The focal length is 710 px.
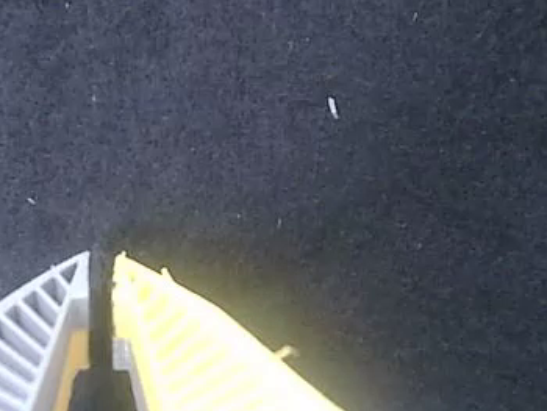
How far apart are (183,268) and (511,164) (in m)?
0.067

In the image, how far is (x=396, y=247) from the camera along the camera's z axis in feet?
0.471

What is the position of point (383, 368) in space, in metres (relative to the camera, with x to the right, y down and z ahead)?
(0.021, 0.031, 0.143)

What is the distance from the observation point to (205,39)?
5.45 inches

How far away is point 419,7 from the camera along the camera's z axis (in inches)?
5.72

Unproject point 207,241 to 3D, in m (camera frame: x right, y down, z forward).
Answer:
(-0.013, 0.007, 0.138)

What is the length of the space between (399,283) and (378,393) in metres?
0.021

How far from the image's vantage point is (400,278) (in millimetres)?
144

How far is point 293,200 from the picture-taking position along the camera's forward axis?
0.141 m

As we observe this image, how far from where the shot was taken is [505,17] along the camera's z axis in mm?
148

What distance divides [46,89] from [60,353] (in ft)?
0.186

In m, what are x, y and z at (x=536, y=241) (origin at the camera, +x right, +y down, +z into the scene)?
(0.050, 0.007, 0.148)

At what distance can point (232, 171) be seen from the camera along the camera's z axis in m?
0.139

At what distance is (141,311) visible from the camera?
11.1cm

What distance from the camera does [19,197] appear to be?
13.3 cm
